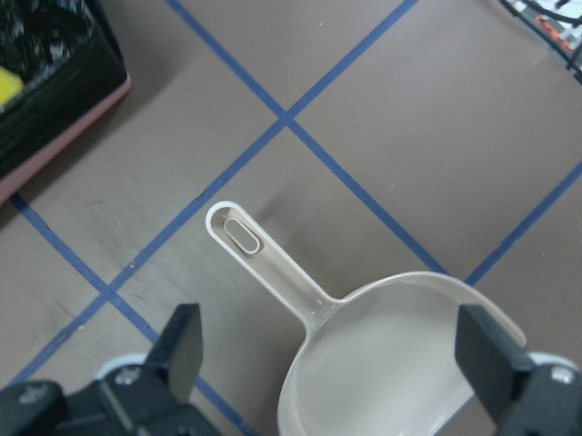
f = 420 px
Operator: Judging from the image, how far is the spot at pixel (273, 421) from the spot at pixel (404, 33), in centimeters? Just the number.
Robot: 40.3
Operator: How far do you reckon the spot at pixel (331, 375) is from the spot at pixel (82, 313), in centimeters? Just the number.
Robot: 23.4
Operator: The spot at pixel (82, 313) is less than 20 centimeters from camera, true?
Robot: no
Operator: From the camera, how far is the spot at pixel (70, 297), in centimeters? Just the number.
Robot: 38.2
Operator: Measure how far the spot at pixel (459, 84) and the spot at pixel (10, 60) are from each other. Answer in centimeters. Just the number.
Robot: 44.0
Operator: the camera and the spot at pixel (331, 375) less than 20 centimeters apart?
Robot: no
